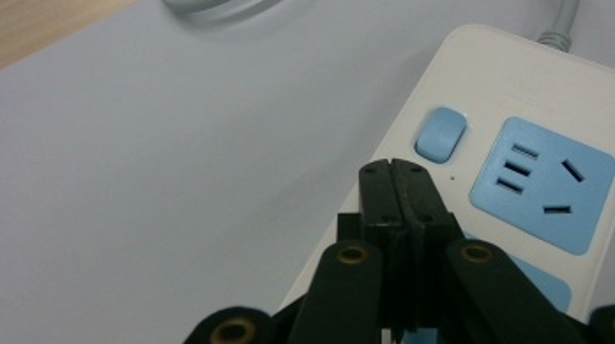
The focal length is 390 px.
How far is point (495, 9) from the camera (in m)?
0.183
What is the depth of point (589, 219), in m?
0.109
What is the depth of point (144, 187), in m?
0.157
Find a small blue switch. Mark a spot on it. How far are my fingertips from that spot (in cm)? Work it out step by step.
Where the fingertips would meet: at (391, 191), depth ≈ 11.4 cm
Small blue switch: at (442, 129), depth ≈ 12.3 cm
Forward = object depth - fingertip depth = 12.3 - 11.4 = 0.9 cm
Right of the fingertips ≈ 1.7 cm
Down from the fingertips ≈ -1.9 cm
Straight-line distance = √(forward² + right² + down²) = √(0.9² + 1.7² + (-1.9)²) = 2.7 cm
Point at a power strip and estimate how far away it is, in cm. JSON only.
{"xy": [522, 122], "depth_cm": 12.2}
